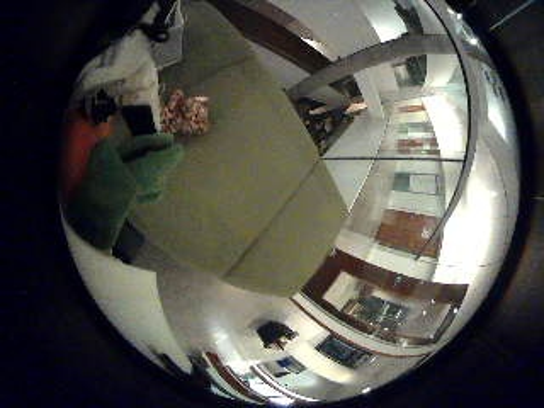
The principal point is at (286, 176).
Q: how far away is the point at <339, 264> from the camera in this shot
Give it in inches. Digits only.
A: 53.2
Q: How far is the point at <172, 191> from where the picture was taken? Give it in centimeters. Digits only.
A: 28.9
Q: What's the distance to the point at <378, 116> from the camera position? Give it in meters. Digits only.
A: 3.907
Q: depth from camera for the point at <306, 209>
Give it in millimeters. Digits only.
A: 610
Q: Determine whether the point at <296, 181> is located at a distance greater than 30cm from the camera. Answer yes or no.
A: Yes
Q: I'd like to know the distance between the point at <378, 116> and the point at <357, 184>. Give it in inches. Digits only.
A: 141.8
